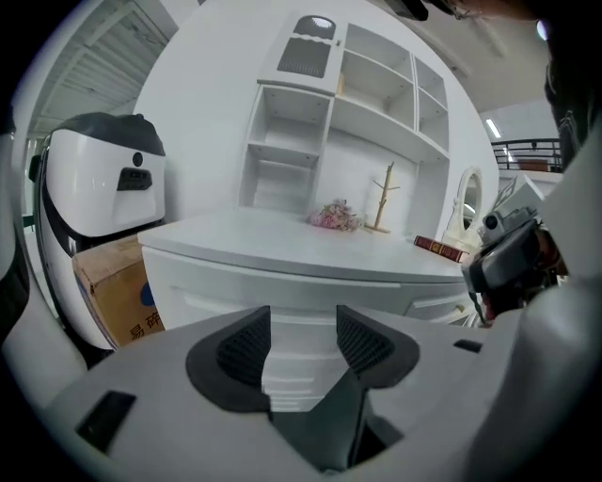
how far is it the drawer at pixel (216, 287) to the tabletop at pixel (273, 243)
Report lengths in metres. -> 0.100 metres
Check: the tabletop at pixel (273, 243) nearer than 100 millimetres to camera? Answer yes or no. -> no
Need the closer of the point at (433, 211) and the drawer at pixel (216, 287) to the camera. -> the drawer at pixel (216, 287)
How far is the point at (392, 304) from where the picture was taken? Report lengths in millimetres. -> 198 millimetres
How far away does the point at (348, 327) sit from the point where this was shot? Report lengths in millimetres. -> 75 millimetres
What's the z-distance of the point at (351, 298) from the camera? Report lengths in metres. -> 0.181 metres
